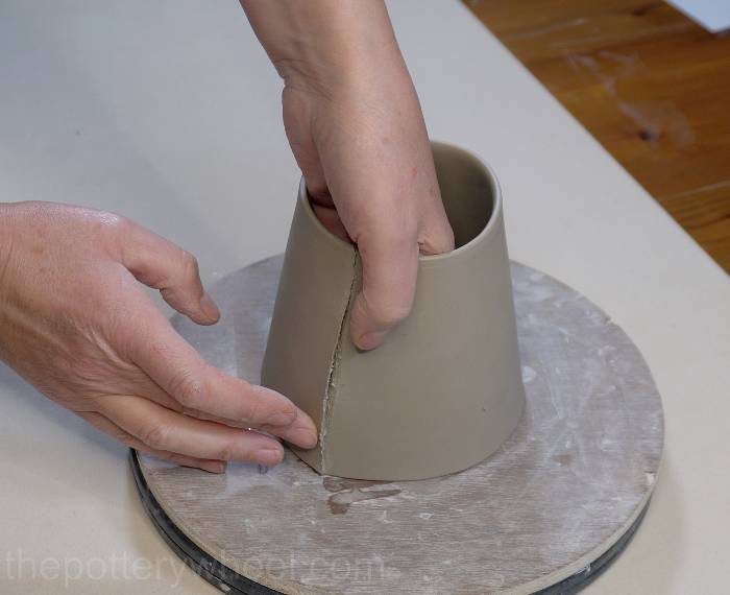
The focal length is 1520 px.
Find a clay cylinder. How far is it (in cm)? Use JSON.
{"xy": [418, 359], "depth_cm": 72.5}
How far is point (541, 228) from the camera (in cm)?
97.1
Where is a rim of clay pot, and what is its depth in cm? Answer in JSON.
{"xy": [430, 258], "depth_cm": 70.7}
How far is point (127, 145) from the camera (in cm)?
102.6
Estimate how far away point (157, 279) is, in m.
0.74
